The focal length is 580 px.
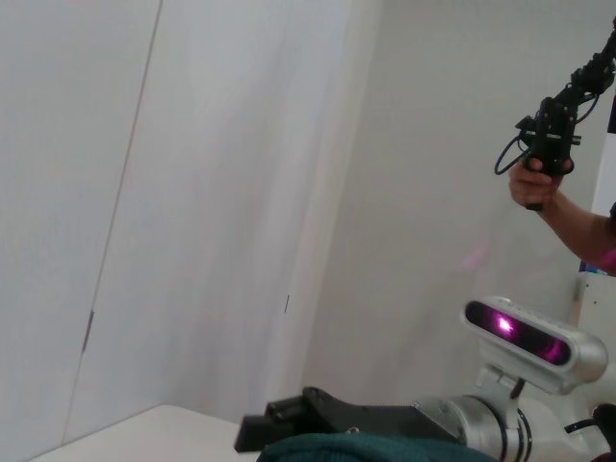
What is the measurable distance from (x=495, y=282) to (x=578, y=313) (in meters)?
0.194

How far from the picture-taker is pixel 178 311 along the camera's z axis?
0.760m

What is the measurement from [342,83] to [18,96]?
946 millimetres

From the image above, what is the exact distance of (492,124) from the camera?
147.4 cm

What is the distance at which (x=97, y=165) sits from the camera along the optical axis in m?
0.543

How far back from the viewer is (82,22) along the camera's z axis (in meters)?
0.487

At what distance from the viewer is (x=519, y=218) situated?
1437 millimetres

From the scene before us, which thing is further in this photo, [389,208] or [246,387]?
[389,208]

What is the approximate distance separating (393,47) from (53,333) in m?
1.264

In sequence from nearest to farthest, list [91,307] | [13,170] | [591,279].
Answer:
[13,170]
[91,307]
[591,279]

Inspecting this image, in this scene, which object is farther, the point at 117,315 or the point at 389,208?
the point at 389,208

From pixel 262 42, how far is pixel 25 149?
0.463 metres

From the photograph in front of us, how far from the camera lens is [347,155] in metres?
1.504

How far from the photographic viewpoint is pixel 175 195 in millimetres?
690

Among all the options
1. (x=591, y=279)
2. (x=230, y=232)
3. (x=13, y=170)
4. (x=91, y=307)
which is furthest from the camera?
(x=591, y=279)

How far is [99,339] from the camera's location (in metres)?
0.605

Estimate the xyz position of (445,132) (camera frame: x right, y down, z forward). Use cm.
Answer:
(36.4, -25.8, 149.8)

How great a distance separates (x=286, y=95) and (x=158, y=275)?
1.383 ft

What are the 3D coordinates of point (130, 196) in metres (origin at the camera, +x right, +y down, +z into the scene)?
(-0.176, -0.038, 0.603)

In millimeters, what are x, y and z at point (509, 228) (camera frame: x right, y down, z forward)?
(506, -12, 1438)

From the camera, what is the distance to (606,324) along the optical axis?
4.457ft

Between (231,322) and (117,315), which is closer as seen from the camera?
(117,315)

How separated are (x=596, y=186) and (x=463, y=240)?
13.87 inches
